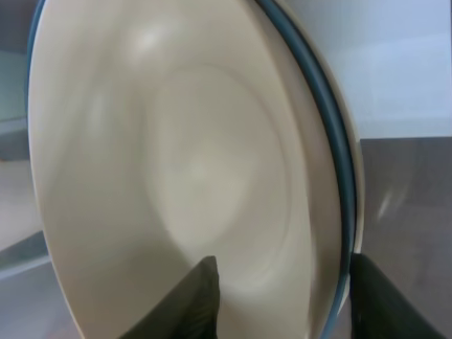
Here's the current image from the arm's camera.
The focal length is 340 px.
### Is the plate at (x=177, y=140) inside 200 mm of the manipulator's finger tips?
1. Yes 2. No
1. Yes

